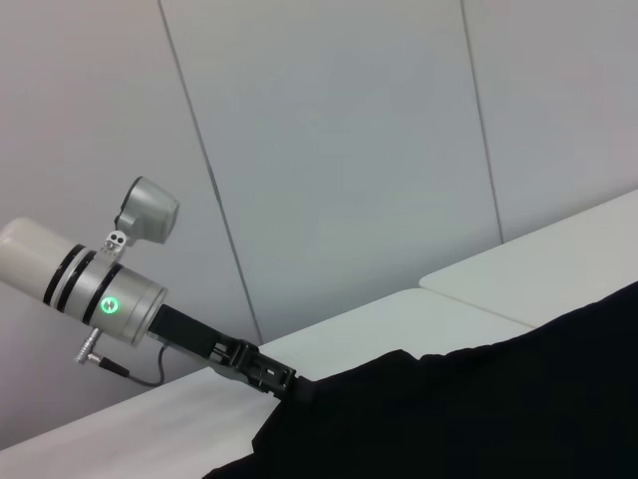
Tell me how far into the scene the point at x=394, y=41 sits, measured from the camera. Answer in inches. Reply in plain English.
The estimated depth of the point at x=394, y=41 from the camera is 32.1 inches.

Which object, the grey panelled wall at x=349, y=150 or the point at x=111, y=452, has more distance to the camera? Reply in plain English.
Of the grey panelled wall at x=349, y=150 and the point at x=111, y=452, the camera is farther from the grey panelled wall at x=349, y=150.

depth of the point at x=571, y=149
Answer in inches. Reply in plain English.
Along the camera's viewing axis, the point at x=571, y=149 is 37.2 inches out.

